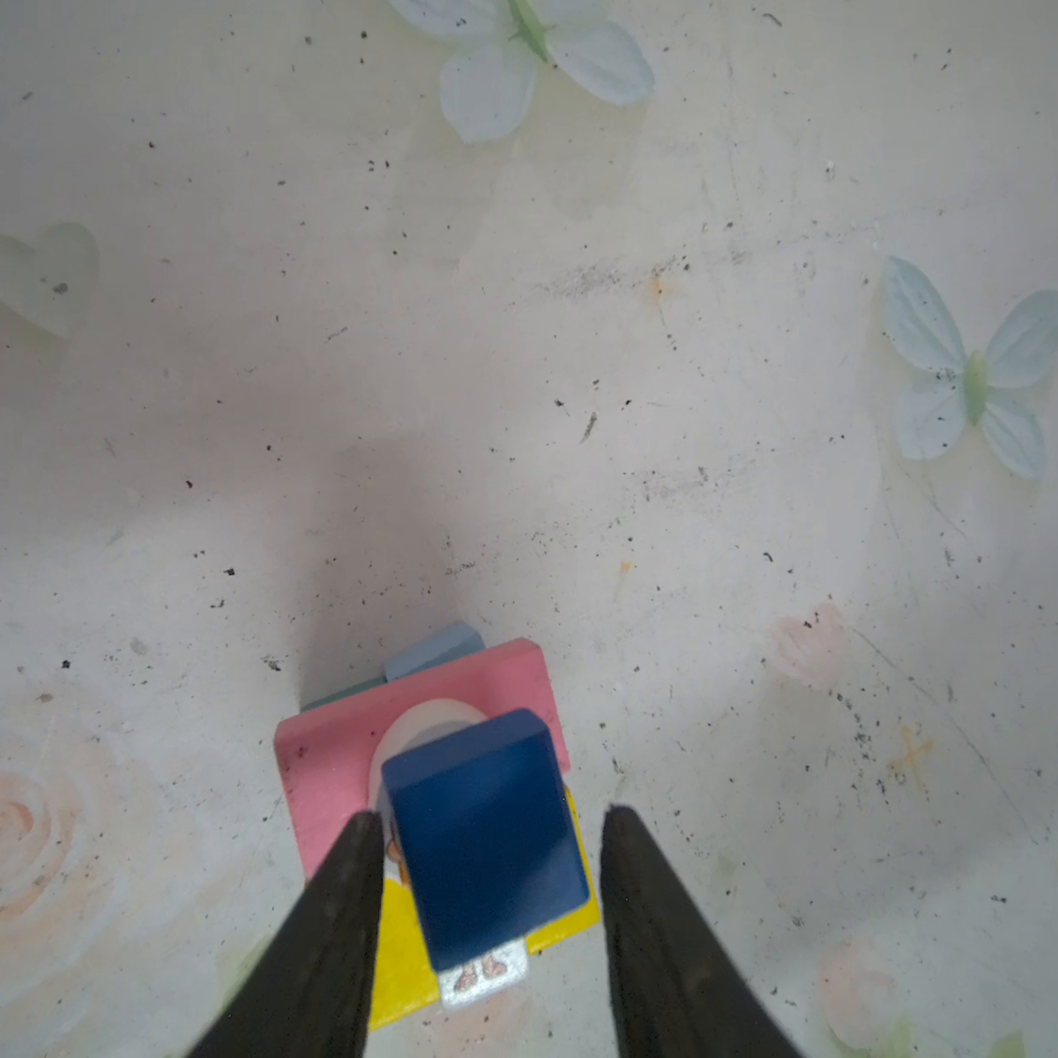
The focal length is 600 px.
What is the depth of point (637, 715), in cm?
22.0
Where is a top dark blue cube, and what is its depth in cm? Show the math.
Pixel: (484, 824)
Opposite edges: (405, 859), (570, 817)
Apparent span = sqrt((570 - 405)**2 + (859 - 817)**2) = 170 px
Real span ~ 2.9 cm
Distance = focal length * real span / apparent span = 600 * 2.9 / 170 = 10.2 cm
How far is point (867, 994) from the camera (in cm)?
23.8
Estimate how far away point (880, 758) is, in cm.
24.5
